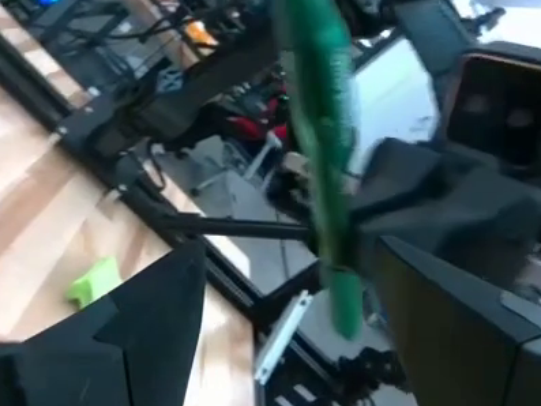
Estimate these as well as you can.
Tell the distance of the fingers tips to the pen near column 318, row 121. Round it. Don't use digits.
Answer: three centimetres
